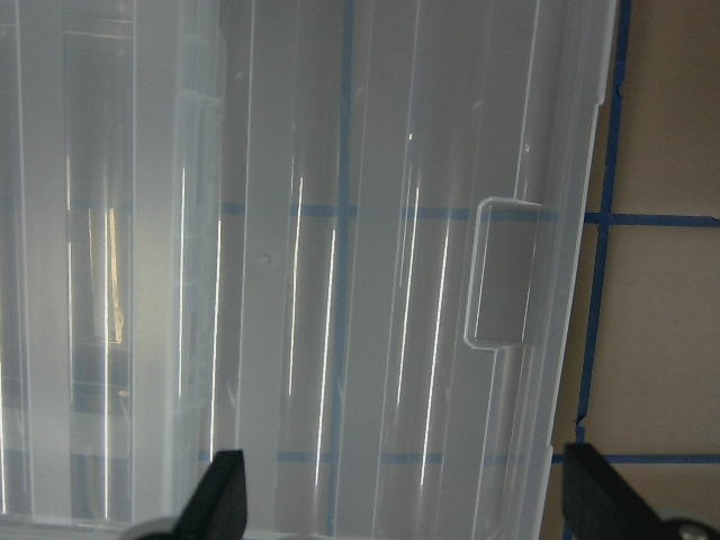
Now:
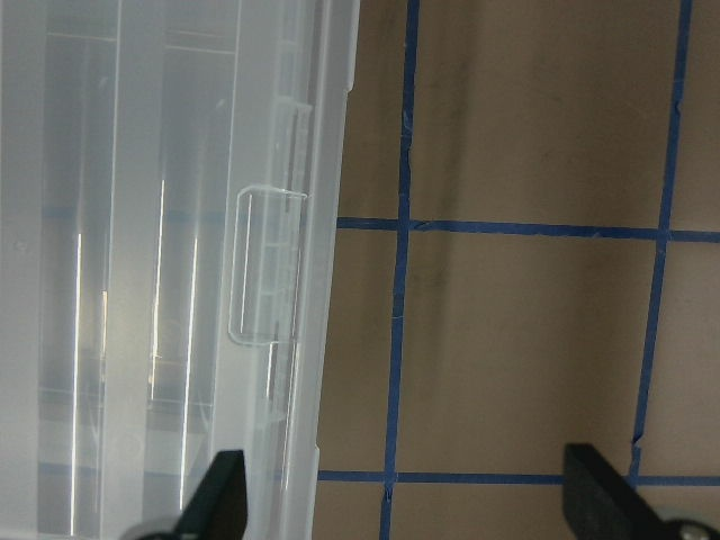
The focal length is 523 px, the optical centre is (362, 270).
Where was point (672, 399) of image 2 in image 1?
[615, 380]
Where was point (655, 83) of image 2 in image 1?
[596, 66]
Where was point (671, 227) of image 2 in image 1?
[612, 211]
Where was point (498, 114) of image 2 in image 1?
[438, 99]
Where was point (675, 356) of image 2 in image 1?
[618, 337]
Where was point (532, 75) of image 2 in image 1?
[472, 60]
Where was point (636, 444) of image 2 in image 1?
[579, 424]
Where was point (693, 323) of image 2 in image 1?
[635, 305]
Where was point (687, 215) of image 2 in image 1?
[629, 198]
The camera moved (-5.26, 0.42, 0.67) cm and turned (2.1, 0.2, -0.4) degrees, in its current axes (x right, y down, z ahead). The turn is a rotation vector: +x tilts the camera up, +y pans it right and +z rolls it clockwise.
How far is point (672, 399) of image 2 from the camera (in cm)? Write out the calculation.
Same point in image 1: (615, 380)
Lens distortion: small
With the camera's turn undone = (615, 380) rotated by (-2.1, -0.2, 0.4) degrees = (614, 402)
Parallax in x = 614 - 672 = -58 px
Pixels from centre = 614 - 362 = 252 px
Depth = (focal length · move right - pixels from centre · move ahead) / parallax = (523 · (-5.26) - 252 · 0.67) / (-58) = (-2750.98 - 168.84) / (-58) = -2919.82 / (-58) = 50.3 cm
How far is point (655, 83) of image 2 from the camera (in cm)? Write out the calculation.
Same point in image 1: (596, 66)
Lens distortion: small
With the camera's turn undone = (596, 66) rotated by (-2.1, -0.2, 0.4) degrees = (592, 90)
Parallax in x = 592 - 655 = -63 px
Pixels from centre = 592 - 362 = 230 px
Depth = (focal length · move right - pixels from centre · move ahead) / parallax = (523 · (-5.26) - 230 · 0.67) / (-63) = (-2750.98 - 154.1) / (-63) = -2905.08 / (-63) = 46.1 cm
